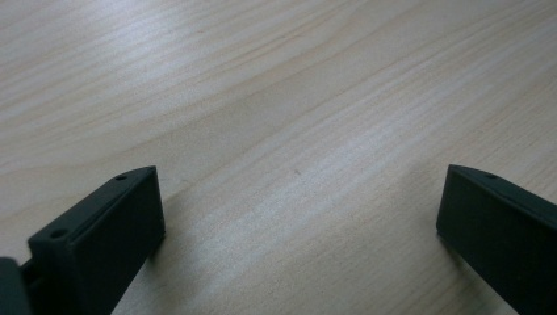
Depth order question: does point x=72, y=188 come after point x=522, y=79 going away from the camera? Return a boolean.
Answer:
False
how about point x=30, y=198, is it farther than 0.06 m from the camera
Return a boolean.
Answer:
True
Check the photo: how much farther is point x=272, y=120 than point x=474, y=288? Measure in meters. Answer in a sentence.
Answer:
That's about 0.027 m.
